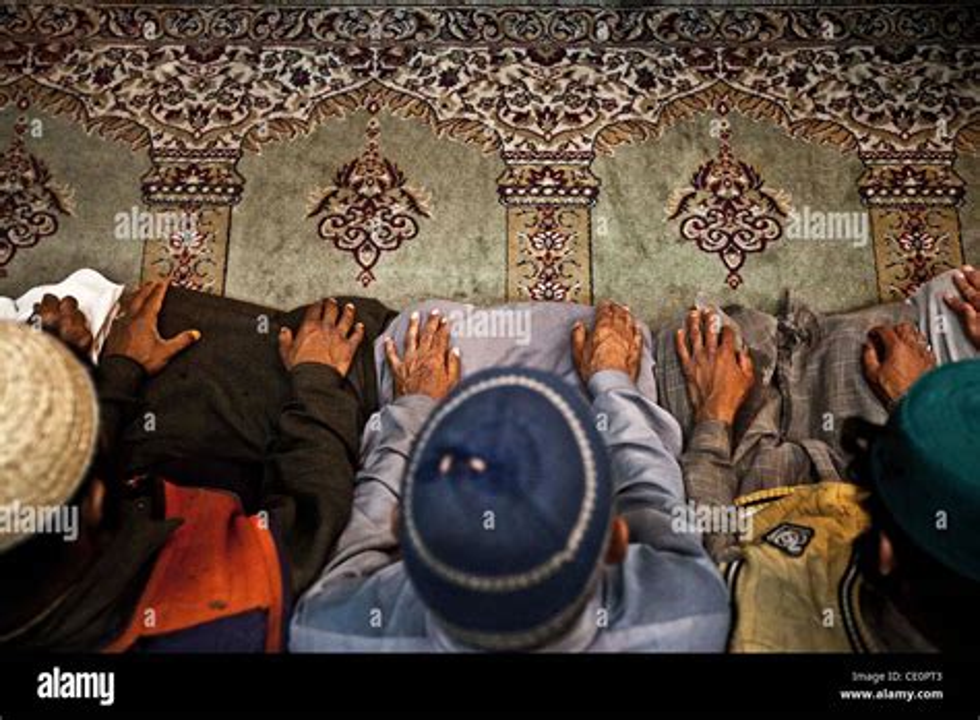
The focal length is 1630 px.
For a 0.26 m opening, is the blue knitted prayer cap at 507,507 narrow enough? Yes.
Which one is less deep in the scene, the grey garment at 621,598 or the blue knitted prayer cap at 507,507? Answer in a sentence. Of the grey garment at 621,598 and the blue knitted prayer cap at 507,507, the lower depth value goes to the blue knitted prayer cap.
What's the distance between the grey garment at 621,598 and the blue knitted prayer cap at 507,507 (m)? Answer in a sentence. The direct distance between the grey garment at 621,598 and the blue knitted prayer cap at 507,507 works out to 0.27 m.
